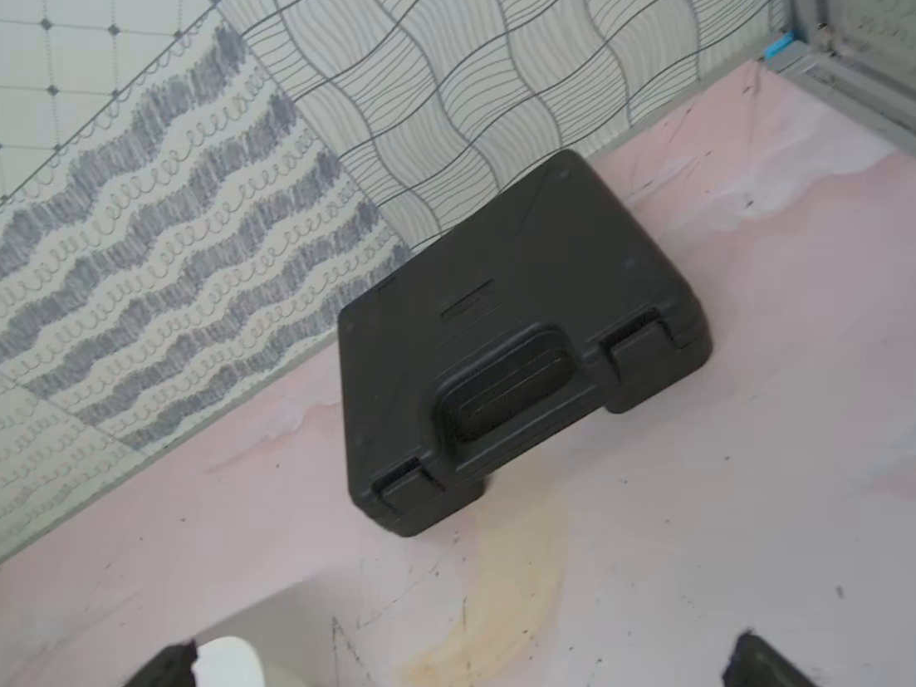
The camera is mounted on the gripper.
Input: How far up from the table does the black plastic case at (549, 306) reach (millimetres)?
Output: 71 millimetres.
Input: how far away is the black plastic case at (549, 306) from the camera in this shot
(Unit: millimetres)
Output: 344 millimetres.
